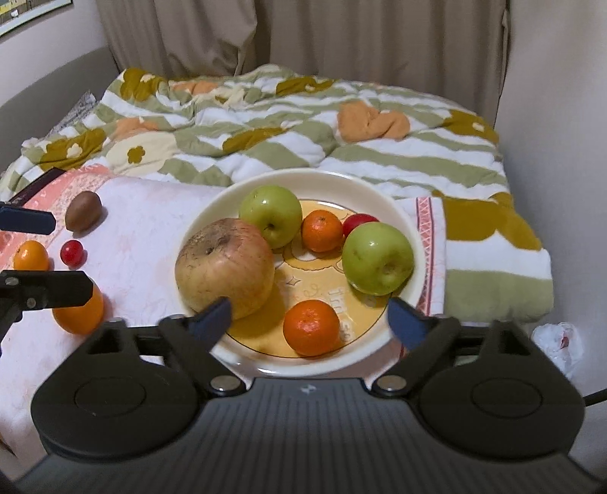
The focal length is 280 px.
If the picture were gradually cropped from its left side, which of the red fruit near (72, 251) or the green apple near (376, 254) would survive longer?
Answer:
the green apple
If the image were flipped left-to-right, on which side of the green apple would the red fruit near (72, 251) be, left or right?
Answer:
right
